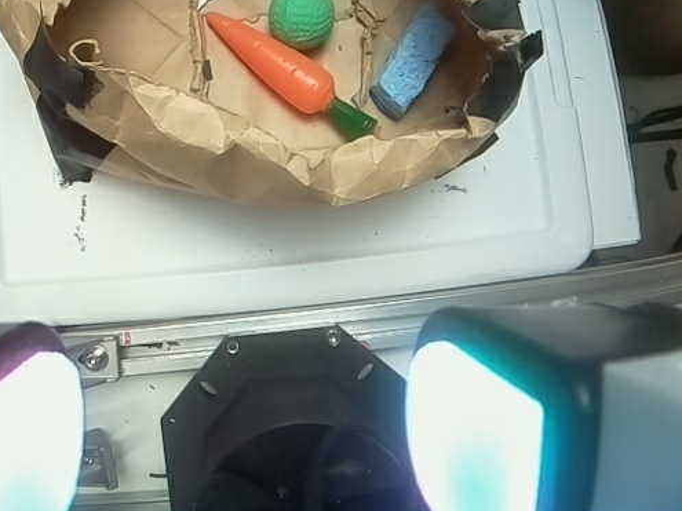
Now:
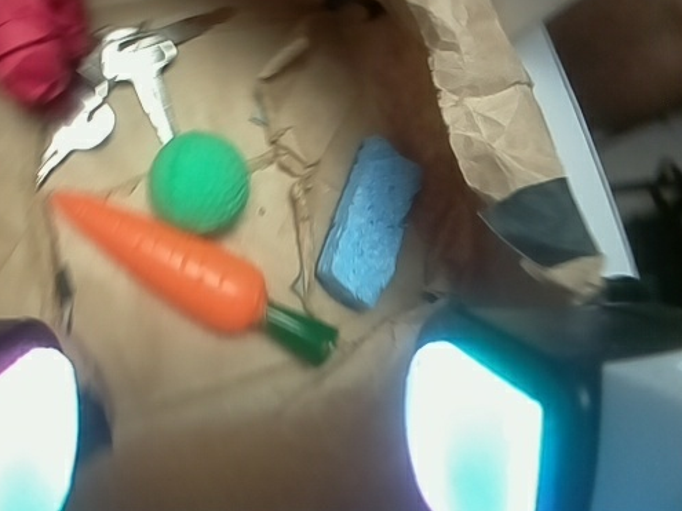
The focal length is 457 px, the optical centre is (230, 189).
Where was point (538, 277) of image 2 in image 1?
[483, 38]
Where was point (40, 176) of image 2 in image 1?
[201, 2]
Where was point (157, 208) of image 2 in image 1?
[271, 28]
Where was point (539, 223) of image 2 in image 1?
[492, 12]
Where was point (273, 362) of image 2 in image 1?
[331, 142]
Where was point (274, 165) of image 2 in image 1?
[353, 18]
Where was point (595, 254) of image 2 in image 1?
[522, 29]
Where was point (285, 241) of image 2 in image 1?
[352, 68]
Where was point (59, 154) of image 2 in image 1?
out of view
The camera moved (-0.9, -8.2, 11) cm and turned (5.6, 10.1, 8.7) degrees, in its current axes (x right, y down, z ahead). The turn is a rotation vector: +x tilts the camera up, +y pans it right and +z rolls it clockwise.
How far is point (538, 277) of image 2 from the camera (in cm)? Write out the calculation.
Same point in image 1: (483, 38)
Lens distortion: too large to triangulate
Depth ≈ 10.6 cm
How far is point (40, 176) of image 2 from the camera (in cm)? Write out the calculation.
Same point in image 1: (201, 2)
Lens distortion: small
With the camera's turn undone = (201, 2) rotated by (-5.6, -10.1, -8.7) degrees = (96, 60)
Parallax in y = 60 - 176 = -116 px
Pixels from centre = 60 - 189 = -129 px
Depth = (focal length * move down - pixels from centre * move ahead) / parallax = (457 * (-8.2) - (-129) * 11) / (-116) = (-3747.4 - (-1419)) / (-116) = -2328.4 / (-116) = 20.1 cm
